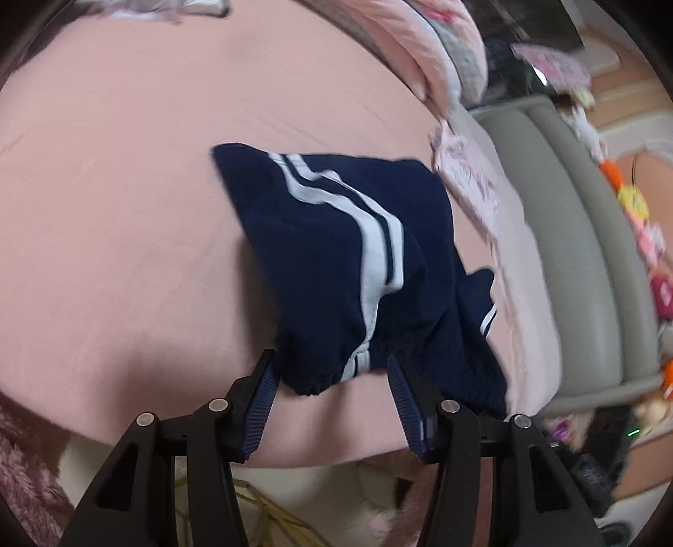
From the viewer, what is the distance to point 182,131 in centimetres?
13.1

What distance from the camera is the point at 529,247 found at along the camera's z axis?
644 millimetres

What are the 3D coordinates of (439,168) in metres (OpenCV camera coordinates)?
(0.191, -0.213, 0.401)

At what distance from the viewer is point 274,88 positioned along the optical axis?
0.20m

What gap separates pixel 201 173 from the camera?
0.14 metres

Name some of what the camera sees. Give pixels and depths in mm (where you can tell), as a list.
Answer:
- pink quilt (441, 46)
- pale pink garment (466, 177): 464 mm
- pink bed sheet (126, 211): 102 mm

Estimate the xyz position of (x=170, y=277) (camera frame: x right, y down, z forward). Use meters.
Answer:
(-0.083, -0.005, 0.113)

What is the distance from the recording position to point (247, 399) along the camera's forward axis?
79 mm

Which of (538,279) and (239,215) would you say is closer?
(239,215)

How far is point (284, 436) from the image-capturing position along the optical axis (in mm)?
130

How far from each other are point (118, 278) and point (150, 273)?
0.02 m

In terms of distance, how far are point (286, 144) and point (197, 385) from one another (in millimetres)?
188

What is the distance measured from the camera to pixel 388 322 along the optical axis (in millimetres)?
160

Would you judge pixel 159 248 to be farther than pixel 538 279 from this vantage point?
No

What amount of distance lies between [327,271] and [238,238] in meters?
0.06

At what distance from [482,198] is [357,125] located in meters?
0.39

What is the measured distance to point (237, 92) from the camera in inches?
6.69

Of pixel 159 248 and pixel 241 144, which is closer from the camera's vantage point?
pixel 159 248
